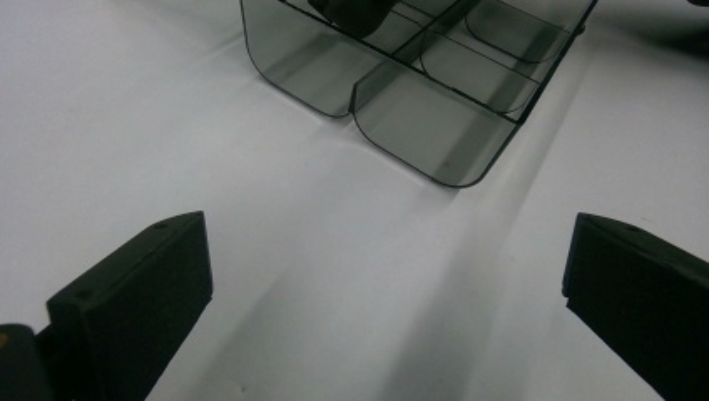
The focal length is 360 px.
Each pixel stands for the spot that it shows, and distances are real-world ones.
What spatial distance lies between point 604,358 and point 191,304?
135mm

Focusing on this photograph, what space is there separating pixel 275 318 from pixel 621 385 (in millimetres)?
118

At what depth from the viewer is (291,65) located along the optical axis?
0.521 feet

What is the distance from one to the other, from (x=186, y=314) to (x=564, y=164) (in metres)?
0.176

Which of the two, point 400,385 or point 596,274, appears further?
point 400,385

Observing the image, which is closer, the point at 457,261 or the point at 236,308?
the point at 236,308

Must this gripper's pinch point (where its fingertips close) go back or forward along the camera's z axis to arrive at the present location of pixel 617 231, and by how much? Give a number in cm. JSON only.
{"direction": "back", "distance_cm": 4.2}

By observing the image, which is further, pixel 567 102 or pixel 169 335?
pixel 567 102

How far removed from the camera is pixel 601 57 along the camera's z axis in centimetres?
24.0

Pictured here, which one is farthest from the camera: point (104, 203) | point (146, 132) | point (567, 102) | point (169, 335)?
point (567, 102)

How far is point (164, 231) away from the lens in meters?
0.073

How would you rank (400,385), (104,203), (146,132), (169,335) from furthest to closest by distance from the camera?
1. (146,132)
2. (104,203)
3. (400,385)
4. (169,335)

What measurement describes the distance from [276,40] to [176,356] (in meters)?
0.125

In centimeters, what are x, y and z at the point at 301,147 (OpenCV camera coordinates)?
(-2.3, -2.3, 16.0)

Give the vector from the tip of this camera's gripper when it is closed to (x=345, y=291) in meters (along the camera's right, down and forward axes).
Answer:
(-0.013, 0.024, 0.013)

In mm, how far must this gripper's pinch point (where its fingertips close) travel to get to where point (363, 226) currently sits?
29

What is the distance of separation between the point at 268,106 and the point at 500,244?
120 mm

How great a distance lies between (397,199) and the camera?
5.95 inches

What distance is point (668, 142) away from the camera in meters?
0.198

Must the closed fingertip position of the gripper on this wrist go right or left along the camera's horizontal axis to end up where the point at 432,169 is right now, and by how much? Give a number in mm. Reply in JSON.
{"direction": "right", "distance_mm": 23}

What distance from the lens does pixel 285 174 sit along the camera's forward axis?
0.150m

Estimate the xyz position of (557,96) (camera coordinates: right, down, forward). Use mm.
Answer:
(117, -61, 208)

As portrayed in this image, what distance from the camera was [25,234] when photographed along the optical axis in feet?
0.399

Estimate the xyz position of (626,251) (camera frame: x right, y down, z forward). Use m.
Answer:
(0.050, 0.009, 0.067)

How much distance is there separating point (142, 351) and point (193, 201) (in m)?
0.082

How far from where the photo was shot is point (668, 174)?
184 millimetres

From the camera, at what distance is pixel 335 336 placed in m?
0.117
